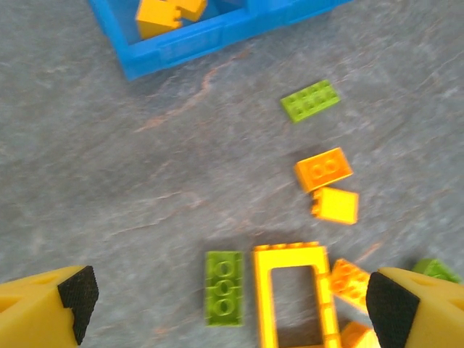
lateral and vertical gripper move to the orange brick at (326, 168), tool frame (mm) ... 98 to the right / 51 down
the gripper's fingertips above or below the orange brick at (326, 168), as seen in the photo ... below
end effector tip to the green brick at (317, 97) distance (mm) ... 286
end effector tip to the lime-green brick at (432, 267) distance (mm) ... 277
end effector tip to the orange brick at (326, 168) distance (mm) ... 230
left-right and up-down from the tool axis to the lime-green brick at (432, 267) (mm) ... 197 to the right / 131 down
